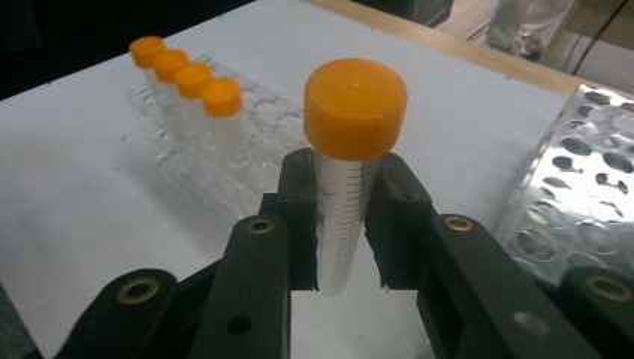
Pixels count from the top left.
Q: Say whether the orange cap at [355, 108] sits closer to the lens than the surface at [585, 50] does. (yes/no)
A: Yes.
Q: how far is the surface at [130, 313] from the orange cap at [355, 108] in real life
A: It comes to 5.0 cm.
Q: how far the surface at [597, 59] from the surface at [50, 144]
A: approx 234.5 cm
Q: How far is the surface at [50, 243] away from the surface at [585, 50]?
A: Approximately 170.9 cm.
